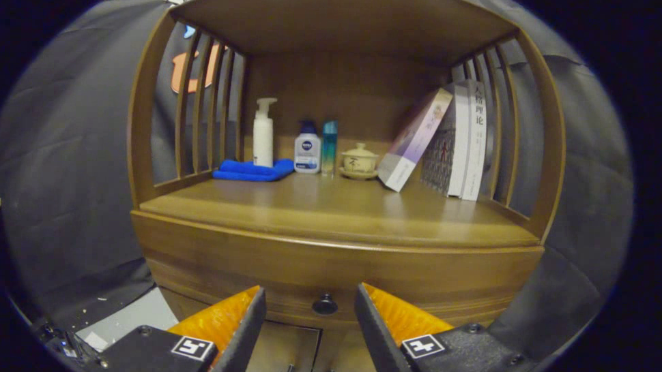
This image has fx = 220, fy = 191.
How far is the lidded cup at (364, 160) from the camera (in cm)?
45.3
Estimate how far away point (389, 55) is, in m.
0.39
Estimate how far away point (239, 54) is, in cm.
40.6
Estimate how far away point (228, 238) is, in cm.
20.2
